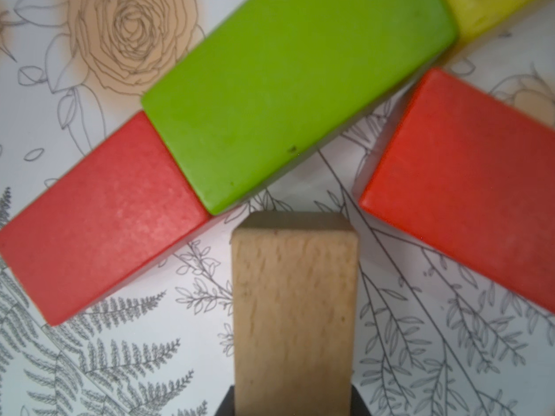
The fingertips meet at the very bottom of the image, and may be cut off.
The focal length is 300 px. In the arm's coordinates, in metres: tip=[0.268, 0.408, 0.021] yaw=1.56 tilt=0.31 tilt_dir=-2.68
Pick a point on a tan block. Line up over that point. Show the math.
Tan block: pixel (292, 314)
Where the gripper would land: (289, 400)
Gap right in the picture ≈ 0.004 m
Gap up in the picture ≈ 0.038 m
Picture right, in the arm's axes = (cos(yaw), sin(yaw)) = (cos(1.56), sin(1.56)) = (0.011, 1.000)
Picture up, in the arm's axes = (-sin(yaw), cos(yaw)) = (-1.000, 0.011)
Move = gap right × picture right + gap up × picture up = 0.004 × (0.011, 1.000) + 0.038 × (-1.000, 0.011) = (-0.038, 0.004) m
New position = tip + move = (0.268, 0.408) + (-0.038, 0.004) = (0.230, 0.412) m
Length of the move = √((-0.038)² + 0.004²) = 0.038 m
Lined up to begin with (within 0.02 m)? 0.038 ≥ 0.02, so no
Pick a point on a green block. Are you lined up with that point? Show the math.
Green block: pixel (295, 80)
Where the gripper would land: (289, 400)
Gap right in the picture ≈ 0.003 m
Gap up in the picture ≈ 0.083 m
Picture right, in the arm's axes = (cos(yaw), sin(yaw)) = (cos(1.56), sin(1.56)) = (0.011, 1.000)
Picture up, in the arm's axes = (-sin(yaw), cos(yaw)) = (-1.000, 0.011)
Move = gap right × picture right + gap up × picture up = 0.003 × (0.011, 1.000) + 0.083 × (-1.000, 0.011) = (-0.083, 0.004) m
New position = tip + move = (0.268, 0.408) + (-0.083, 0.004) = (0.185, 0.412) m
Length of the move = √((-0.083)² + 0.004²) = 0.083 m
Lined up (within 0.02 m)? 0.083 ≥ 0.02, so no
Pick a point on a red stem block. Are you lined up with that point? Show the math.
Red stem block: pixel (103, 221)
Where the gripper would land: (289, 400)
Gap right in the picture ≈ -0.042 m
Gap up in the picture ≈ 0.056 m
Picture right, in the arm's axes = (cos(yaw), sin(yaw)) = (cos(1.56), sin(1.56)) = (0.011, 1.000)
Picture up, in the arm's axes = (-sin(yaw), cos(yaw)) = (-1.000, 0.011)
Move = gap right × picture right + gap up × picture up = -0.042 × (0.011, 1.000) + 0.056 × (-1.000, 0.011) = (-0.056, -0.041) m
New position = tip + move = (0.268, 0.408) + (-0.056, -0.041) = (0.212, 0.367) m
Length of the move = √((-0.056)² + (-0.041)²) = 0.069 m
Lined up (within 0.02 m)? 0.069 ≥ 0.02, so no
